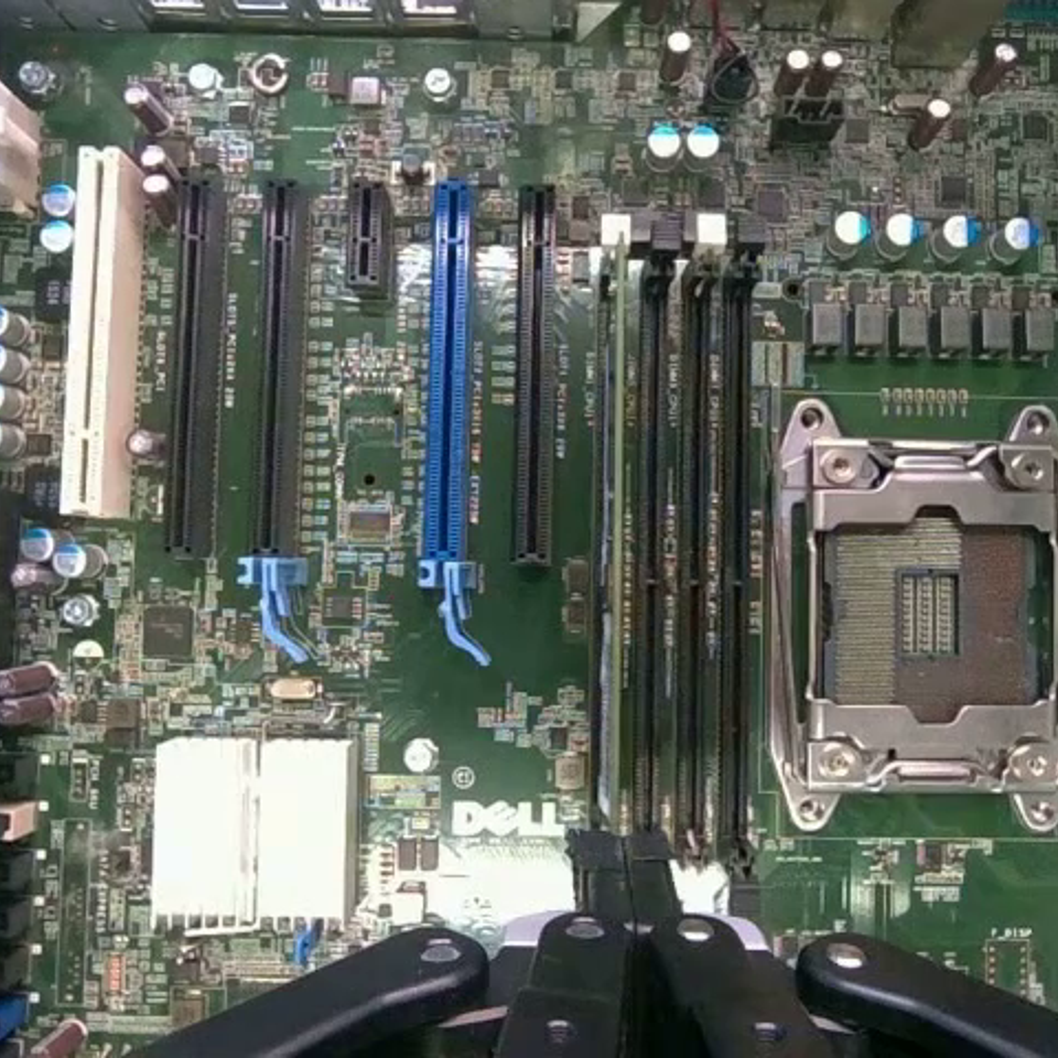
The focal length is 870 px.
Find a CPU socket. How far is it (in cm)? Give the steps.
Location: (935, 662)
Edges: (937, 789), (941, 440)
Apparent size = sqrt((941 - 937)^2 + (789 - 440)^2) = 349 px
Actual size: about 8.3 cm
Depth = focal length * actual size / apparent size = 870 * 8.3 / 349 = 20.7 cm
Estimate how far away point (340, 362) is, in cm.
21.1
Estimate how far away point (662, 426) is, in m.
0.209
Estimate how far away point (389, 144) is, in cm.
21.4
